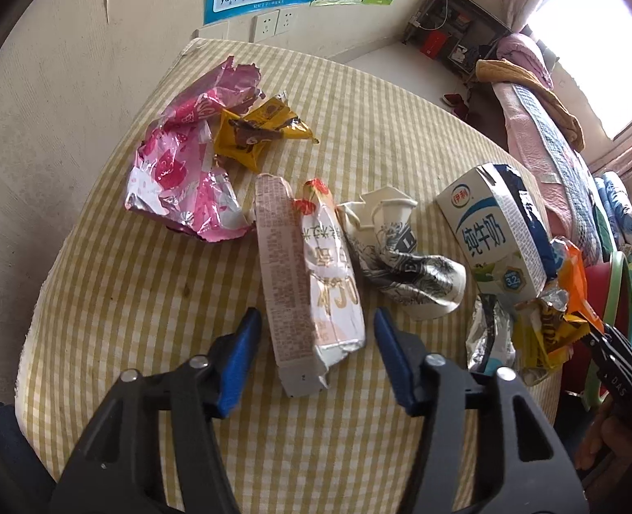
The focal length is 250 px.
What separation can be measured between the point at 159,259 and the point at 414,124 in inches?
10.29

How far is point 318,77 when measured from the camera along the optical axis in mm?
210

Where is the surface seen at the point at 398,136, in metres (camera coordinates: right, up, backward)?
(0.078, 0.112, -0.208)

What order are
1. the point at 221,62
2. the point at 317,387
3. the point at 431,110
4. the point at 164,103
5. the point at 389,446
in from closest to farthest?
the point at 317,387, the point at 389,446, the point at 164,103, the point at 221,62, the point at 431,110

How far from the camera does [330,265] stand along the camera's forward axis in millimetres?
108

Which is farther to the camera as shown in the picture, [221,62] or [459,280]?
[221,62]

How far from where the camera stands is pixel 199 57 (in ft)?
0.590

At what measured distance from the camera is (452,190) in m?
0.175

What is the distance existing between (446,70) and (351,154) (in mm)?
2202

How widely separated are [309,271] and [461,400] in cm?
7.6

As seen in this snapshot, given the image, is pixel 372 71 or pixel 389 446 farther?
pixel 372 71

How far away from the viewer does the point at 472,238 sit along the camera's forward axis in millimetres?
173

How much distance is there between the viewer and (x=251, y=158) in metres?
0.145

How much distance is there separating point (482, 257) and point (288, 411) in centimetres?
17.7

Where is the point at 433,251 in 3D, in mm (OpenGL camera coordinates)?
(89, 4, -176)

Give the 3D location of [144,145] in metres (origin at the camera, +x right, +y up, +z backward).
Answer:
(-0.093, 0.059, -0.102)

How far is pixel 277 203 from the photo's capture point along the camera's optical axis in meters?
0.121

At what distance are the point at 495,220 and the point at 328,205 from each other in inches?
5.01

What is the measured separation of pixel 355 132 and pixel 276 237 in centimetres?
13.3

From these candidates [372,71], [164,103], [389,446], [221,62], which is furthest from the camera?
[372,71]

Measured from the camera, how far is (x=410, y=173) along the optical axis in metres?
0.194

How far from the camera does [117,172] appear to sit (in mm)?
128

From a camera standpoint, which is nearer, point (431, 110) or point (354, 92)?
point (354, 92)
